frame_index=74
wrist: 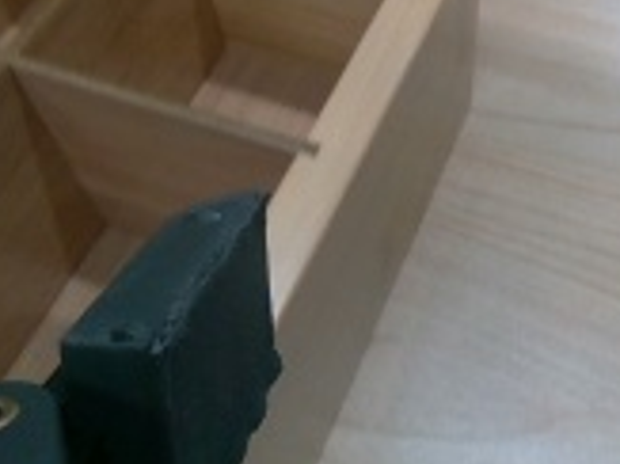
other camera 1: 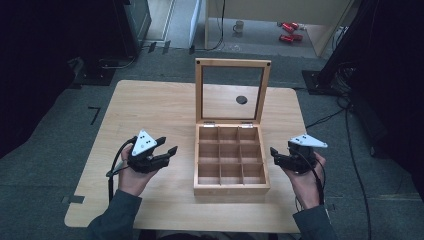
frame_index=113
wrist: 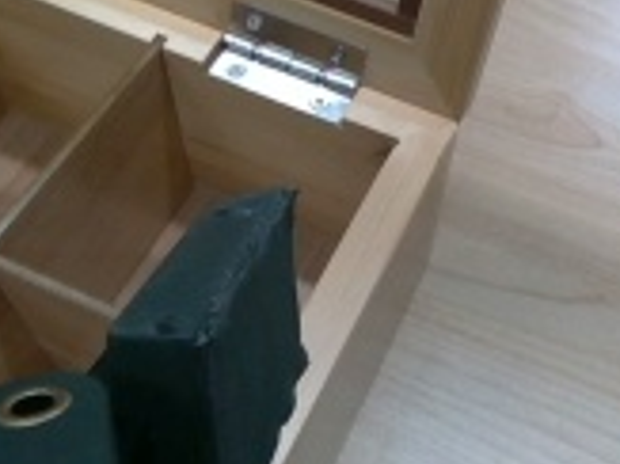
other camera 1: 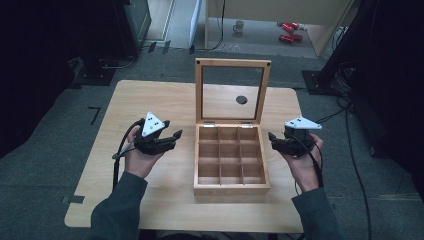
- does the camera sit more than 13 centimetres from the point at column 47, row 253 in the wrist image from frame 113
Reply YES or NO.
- YES
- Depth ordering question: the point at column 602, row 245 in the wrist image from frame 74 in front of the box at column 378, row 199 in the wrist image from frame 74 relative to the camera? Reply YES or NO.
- NO
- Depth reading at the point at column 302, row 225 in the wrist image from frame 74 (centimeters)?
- Looks like 15.3 centimetres.
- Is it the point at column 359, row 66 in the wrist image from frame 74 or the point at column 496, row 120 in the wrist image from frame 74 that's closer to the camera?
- The closer one is the point at column 359, row 66 in the wrist image from frame 74.
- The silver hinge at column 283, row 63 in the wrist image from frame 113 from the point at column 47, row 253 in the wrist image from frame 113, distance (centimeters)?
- That's roughly 7.4 centimetres.
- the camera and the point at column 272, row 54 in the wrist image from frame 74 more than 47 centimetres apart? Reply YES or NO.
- NO
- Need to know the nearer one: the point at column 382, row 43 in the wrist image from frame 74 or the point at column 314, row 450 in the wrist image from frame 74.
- That would be the point at column 382, row 43 in the wrist image from frame 74.
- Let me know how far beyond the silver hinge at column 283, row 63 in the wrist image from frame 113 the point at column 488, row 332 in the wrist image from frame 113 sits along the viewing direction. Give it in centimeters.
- The point at column 488, row 332 in the wrist image from frame 113 is farther by 3.9 centimetres.
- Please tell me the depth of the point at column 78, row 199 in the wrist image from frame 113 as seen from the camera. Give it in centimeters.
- Estimated at 21.4 centimetres.
